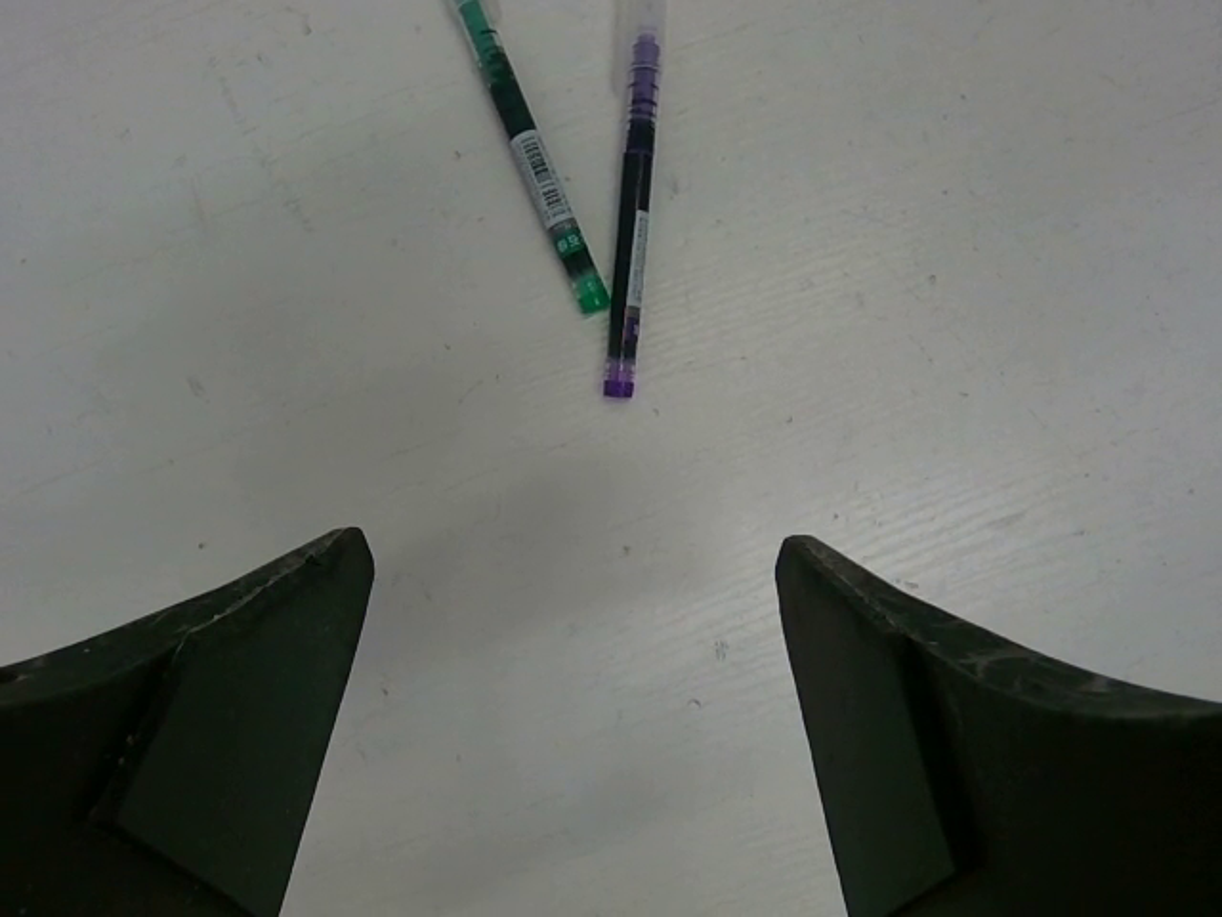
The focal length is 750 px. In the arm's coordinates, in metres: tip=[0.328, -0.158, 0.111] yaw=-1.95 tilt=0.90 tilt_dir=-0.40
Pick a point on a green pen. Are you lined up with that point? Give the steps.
Green pen: pixel (541, 176)
Spot straight below the gripper: (575, 521)
Offset right in the image ≈ -0.011 m
Offset up in the image ≈ 0.108 m
Image right, in the arm's axes = (cos(yaw), sin(yaw)) = (cos(-1.95), sin(-1.95)) = (-0.370, -0.929)
Image up, in the arm's axes = (-sin(yaw), cos(yaw)) = (0.929, -0.370)
Move = offset right × image right + offset up × image up = -0.011 × (-0.370, -0.929) + 0.108 × (0.929, -0.370) = (0.104, -0.030) m
New position = tip + move = (0.328, -0.158) + (0.104, -0.030) = (0.432, -0.188) m
Distance to move = √(0.104² + (-0.030)²) = 0.108 m
Lined up (within 0.02 m)? 0.108 ≥ 0.02, so no
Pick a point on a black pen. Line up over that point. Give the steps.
Black pen: pixel (652, 62)
Spot straight below the gripper: (575, 521)
Offset right in the image ≈ 0.023 m
Offset up in the image ≈ 0.144 m
Image right, in the arm's axes = (cos(yaw), sin(yaw)) = (cos(-1.95), sin(-1.95)) = (-0.370, -0.929)
Image up, in the arm's axes = (-sin(yaw), cos(yaw)) = (0.929, -0.370)
Move = offset right × image right + offset up × image up = 0.023 × (-0.370, -0.929) + 0.144 × (0.929, -0.370) = (0.125, -0.075) m
New position = tip + move = (0.328, -0.158) + (0.125, -0.075) = (0.453, -0.233) m
Distance to move = √(0.125² + (-0.075)²) = 0.146 m
Lined up before the move (within 0.02 m)? 0.146 ≥ 0.02, so no
